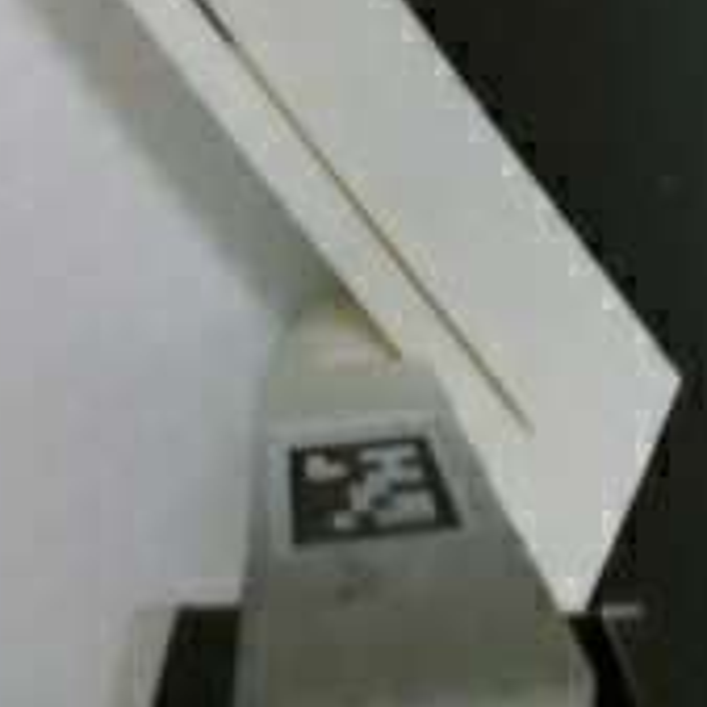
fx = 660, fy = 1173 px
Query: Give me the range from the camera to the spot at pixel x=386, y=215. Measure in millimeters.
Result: It's roughly 115 mm from the lens.
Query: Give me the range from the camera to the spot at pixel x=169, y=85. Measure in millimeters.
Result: It's roughly 133 mm from the lens.
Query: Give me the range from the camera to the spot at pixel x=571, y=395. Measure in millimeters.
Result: It's roughly 122 mm from the lens.
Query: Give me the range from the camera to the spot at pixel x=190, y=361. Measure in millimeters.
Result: It's roughly 141 mm from the lens.
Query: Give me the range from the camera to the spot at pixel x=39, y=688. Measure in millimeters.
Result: It's roughly 148 mm from the lens.
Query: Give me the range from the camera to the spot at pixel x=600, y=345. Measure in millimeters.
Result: It's roughly 121 mm from the lens.
